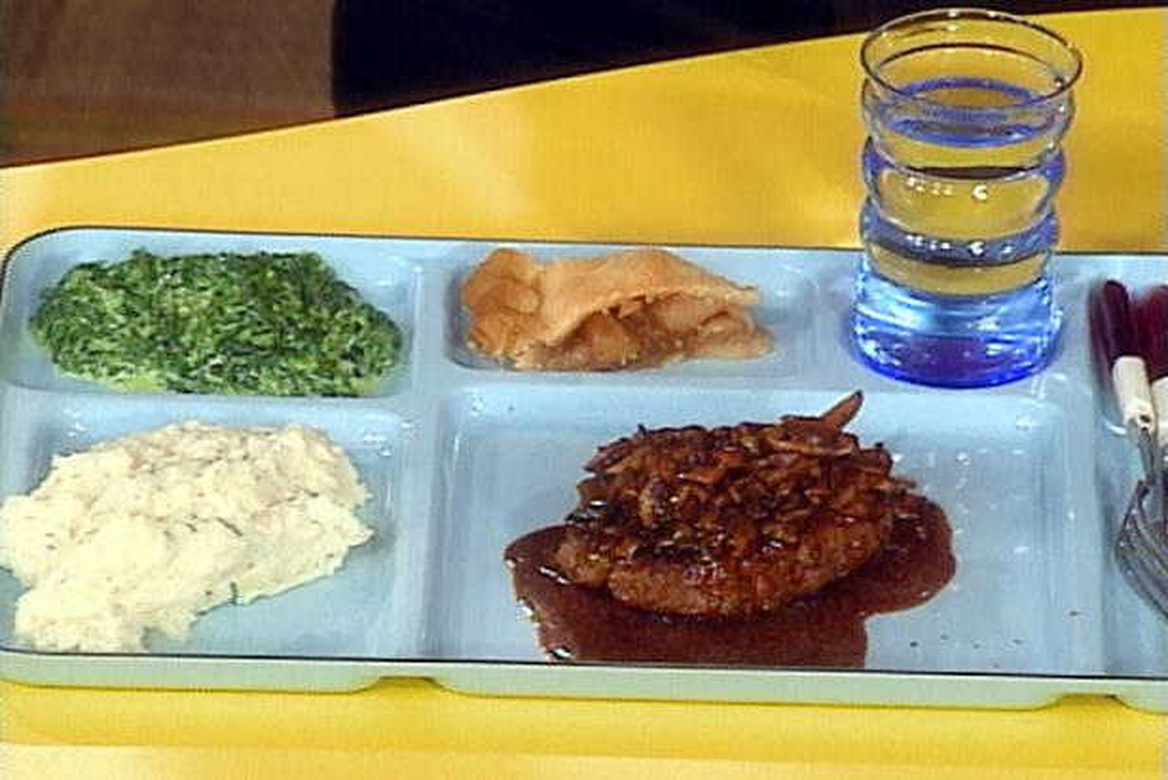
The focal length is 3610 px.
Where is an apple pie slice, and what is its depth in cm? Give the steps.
Position in the image: (607, 312)
Edge pixels: (463, 300), (766, 331)
Apparent span = √((766 - 463)² + (331 - 300)²) = 305 px
True span ≈ 9.3 cm
Distance = focal length · true span / apparent span = 3610 · 9.3 / 305 = 110.1 cm
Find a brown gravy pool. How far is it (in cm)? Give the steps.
Position in the image: (734, 640)
Edge pixels: (537, 625), (950, 575)
Apparent span = √((950 - 537)² + (625 - 575)²) = 416 px
True span ≈ 11.6 cm
Distance = focal length · true span / apparent span = 3610 · 11.6 / 416 = 100.7 cm
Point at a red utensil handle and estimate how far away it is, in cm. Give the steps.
Position in the image: (1113, 321)
Edge pixels: (1106, 281), (1119, 357)
Apparent span = √((1119 - 1106)² + (357 - 281)²) = 77 px
True span ≈ 2.3 cm
Distance = focal length · true span / apparent span = 3610 · 2.3 / 77 = 107.8 cm
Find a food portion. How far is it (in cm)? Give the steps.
Position in the image: (734, 545)
Edge pixels: (514, 575), (943, 519)
Apparent span = √((943 - 514)² + (575 - 519)²) = 433 px
True span ≈ 12.1 cm
Distance = focal length · true span / apparent span = 3610 · 12.1 / 433 = 100.9 cm
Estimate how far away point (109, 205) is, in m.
1.16
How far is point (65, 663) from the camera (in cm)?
97.0
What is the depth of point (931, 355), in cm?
109.8
